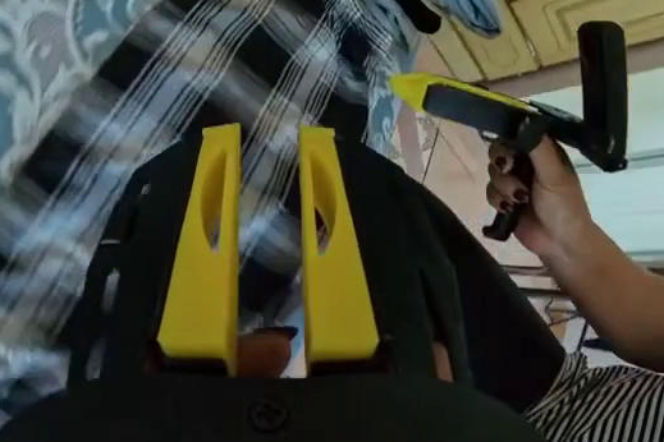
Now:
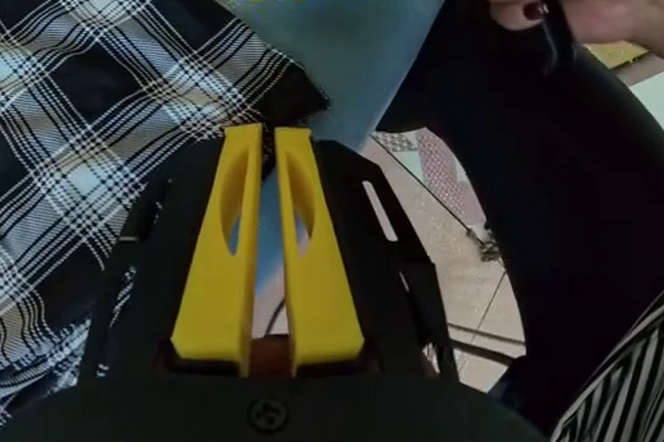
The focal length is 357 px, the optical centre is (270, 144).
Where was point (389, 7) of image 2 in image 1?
hidden
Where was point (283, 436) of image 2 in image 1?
on the gripper
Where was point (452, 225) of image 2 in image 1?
hidden
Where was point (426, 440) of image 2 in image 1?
on the gripper
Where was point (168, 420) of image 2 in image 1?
on the gripper
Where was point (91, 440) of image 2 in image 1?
on the gripper
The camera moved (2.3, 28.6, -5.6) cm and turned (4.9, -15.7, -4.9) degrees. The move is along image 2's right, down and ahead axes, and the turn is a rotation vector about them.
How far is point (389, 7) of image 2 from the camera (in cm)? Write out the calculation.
Same point in image 1: hidden, so can't triangulate
Depth ≈ 31.6 cm
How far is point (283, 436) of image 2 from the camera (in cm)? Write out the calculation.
Same point in image 1: it moves with the camera, so can't triangulate
Depth ≈ 4.4 cm
